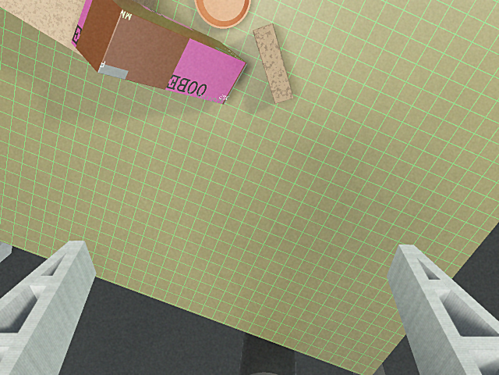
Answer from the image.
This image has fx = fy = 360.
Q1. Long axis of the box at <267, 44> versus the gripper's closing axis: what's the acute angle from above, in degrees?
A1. About 70 degrees

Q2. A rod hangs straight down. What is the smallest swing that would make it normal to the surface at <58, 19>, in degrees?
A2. About 0 degrees

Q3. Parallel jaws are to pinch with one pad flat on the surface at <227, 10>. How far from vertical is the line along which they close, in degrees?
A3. About 0 degrees

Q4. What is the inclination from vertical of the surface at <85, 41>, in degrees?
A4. About 53 degrees

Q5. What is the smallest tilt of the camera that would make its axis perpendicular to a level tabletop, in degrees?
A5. About 25 degrees

